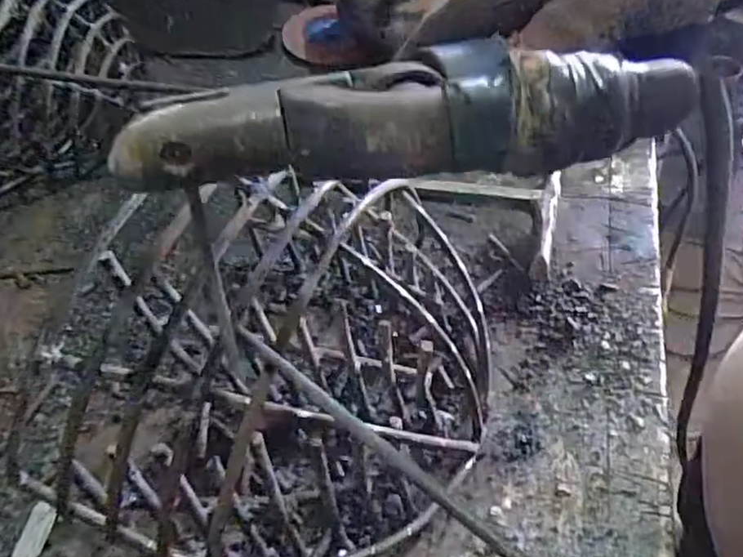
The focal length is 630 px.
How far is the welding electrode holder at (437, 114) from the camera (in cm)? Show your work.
Edge pixels: (131, 122), (699, 99)
Actual size: about 16.6 cm
Size in the image = sqrt((699 - 131)^2 + (122 - 99)^2) = 568 px
Distance = focal length * actual size / size in the image = 630 * 16.6 / 568 = 18.4 cm
